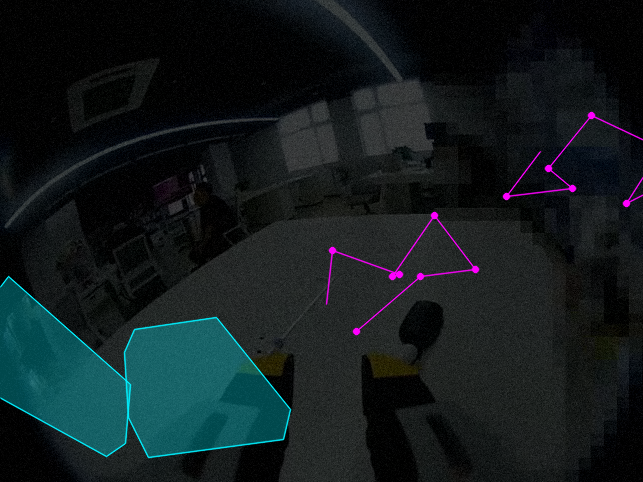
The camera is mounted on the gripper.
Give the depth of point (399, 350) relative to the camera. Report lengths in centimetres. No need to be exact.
about 23 cm
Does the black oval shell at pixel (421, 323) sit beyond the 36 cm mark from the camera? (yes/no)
no
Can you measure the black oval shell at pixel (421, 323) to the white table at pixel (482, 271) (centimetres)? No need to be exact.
about 23 cm
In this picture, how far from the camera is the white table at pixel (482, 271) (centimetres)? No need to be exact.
about 37 cm
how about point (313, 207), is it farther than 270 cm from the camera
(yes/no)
yes
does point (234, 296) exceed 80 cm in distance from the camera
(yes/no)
no
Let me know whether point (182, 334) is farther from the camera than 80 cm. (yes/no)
no
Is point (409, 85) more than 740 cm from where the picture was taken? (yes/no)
no
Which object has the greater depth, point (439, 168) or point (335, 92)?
point (335, 92)
